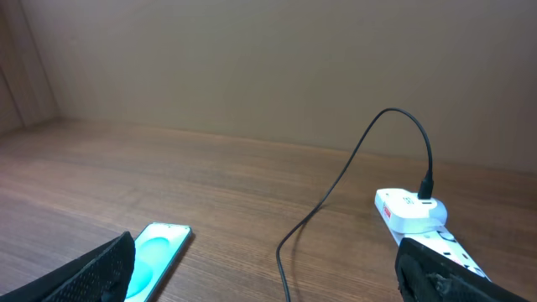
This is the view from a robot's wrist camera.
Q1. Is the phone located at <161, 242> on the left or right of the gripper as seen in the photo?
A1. left

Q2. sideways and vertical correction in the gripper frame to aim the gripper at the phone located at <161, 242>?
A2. left: 137 millimeters, down: 184 millimeters

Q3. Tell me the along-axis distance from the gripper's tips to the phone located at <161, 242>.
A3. 199 millimeters

